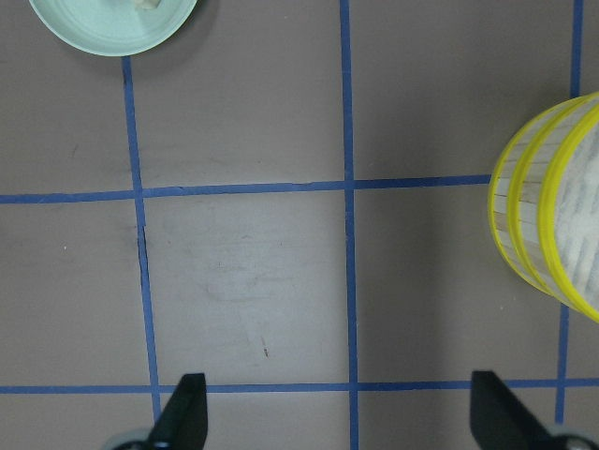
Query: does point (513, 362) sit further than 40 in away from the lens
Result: no
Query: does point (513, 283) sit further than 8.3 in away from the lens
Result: yes
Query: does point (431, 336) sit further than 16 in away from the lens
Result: yes
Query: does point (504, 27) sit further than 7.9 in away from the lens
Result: yes
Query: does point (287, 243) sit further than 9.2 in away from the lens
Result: yes
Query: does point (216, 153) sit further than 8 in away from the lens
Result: yes
